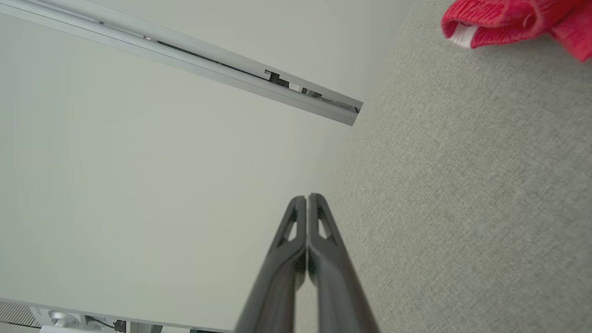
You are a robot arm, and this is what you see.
From the camera's point of view, is the point at (118, 159) or the point at (499, 82) farther away? Answer: point at (118, 159)
What distance separates the point at (52, 274) from the point at (18, 153)? Use centimetres. No need to be exact. Answer: 41
For this photo, is the point at (52, 274) or the point at (65, 190) closer to the camera? Answer: point at (65, 190)
